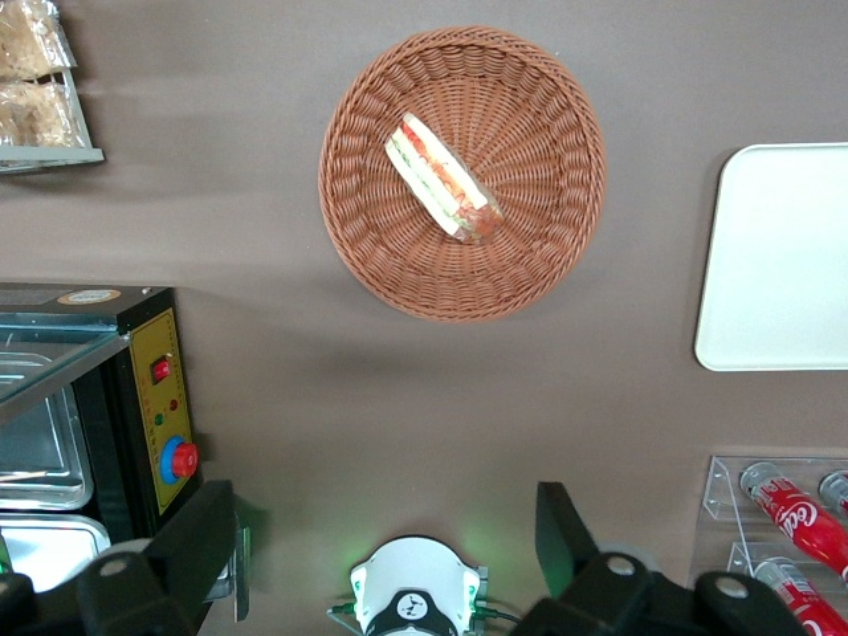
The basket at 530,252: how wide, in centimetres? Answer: Approximately 29.1 cm.
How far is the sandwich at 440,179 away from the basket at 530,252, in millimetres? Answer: Approximately 153 mm.
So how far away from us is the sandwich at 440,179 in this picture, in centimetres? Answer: Approximately 48.4 cm.
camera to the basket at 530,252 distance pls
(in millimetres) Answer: Approximately 582 mm.
